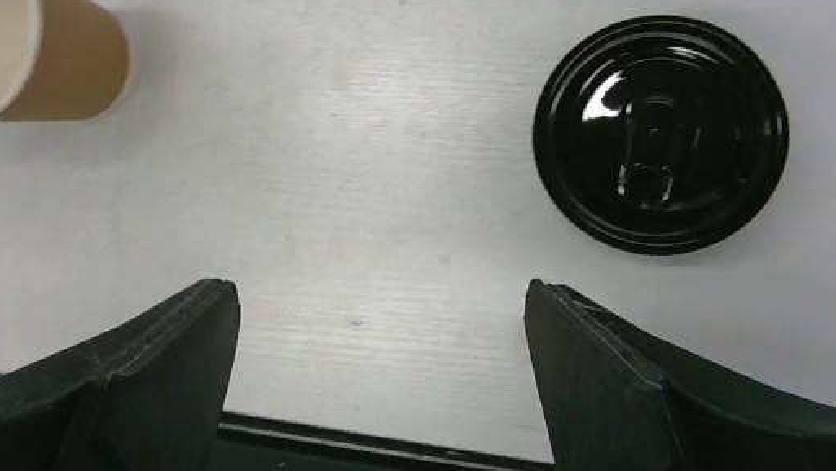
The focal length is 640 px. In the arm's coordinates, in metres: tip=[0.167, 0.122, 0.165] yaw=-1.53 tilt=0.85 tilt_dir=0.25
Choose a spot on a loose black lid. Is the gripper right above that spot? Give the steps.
Loose black lid: at (662, 132)
Spot straight below the gripper: (456, 210)
Gap right in the image ≈ 0.089 m
Gap up in the image ≈ 0.036 m
Image right, in the arm's axes = (cos(yaw), sin(yaw)) = (cos(-1.53), sin(-1.53)) = (0.041, -0.999)
Image up, in the arm's axes = (-sin(yaw), cos(yaw)) = (0.999, 0.041)
Move = gap right · image right + gap up · image up = 0.089 · (0.041, -0.999) + 0.036 · (0.999, 0.041) = (0.040, -0.087) m
Goal = tip + move = (0.167, 0.122) + (0.040, -0.087) = (0.207, 0.035) m
Distance to move = √(0.040² + (-0.087)²) = 0.096 m
Lined up (within 0.02 m)? 0.096 ≥ 0.02, so no
